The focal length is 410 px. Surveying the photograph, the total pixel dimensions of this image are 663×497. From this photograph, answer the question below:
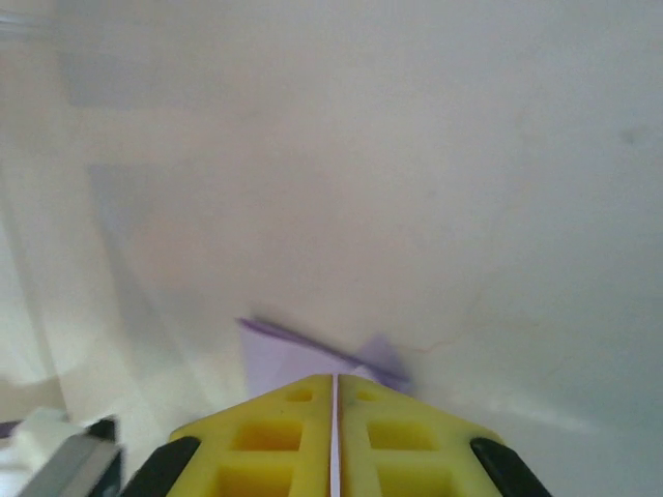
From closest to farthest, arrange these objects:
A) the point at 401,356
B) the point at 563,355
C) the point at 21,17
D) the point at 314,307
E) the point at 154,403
the point at 563,355
the point at 401,356
the point at 314,307
the point at 154,403
the point at 21,17

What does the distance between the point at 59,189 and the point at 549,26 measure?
0.421 metres

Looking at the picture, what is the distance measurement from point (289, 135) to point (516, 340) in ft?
0.299

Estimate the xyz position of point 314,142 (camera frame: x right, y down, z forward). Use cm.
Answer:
(-0.5, -3.3, 12.7)

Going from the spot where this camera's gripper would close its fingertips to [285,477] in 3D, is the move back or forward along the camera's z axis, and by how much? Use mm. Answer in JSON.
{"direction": "back", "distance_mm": 37}

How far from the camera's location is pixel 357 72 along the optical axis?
11.0 cm

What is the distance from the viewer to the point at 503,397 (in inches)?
3.87

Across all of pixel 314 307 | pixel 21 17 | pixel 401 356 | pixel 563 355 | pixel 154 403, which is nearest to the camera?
pixel 563 355

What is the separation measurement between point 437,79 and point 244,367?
0.149 meters

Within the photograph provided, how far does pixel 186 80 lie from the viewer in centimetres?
17.4

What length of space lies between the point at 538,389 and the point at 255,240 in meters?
0.109

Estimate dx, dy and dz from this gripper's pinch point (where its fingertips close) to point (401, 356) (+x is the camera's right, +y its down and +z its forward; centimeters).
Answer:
(2.0, -0.2, 2.6)

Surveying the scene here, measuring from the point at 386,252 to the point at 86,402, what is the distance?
0.548 m

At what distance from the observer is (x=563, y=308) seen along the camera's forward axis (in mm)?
85

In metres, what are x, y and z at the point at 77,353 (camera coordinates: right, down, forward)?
(-0.306, 0.128, 0.490)

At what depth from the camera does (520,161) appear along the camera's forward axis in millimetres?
85

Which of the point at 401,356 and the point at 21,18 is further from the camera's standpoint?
the point at 21,18

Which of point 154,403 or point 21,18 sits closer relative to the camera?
point 154,403

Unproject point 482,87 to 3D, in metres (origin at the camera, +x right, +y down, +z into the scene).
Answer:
(0.033, -0.035, 0.087)

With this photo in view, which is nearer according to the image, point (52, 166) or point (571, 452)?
point (571, 452)

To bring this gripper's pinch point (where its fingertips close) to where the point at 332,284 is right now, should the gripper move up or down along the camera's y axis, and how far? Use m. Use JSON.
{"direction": "up", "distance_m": 0.022}

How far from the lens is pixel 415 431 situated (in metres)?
0.072

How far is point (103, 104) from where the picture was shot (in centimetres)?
25.2

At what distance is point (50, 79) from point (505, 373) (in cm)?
38.9

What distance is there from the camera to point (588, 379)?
84 millimetres

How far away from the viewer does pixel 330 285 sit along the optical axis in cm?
13.5

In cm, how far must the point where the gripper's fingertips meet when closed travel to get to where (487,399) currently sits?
3.9
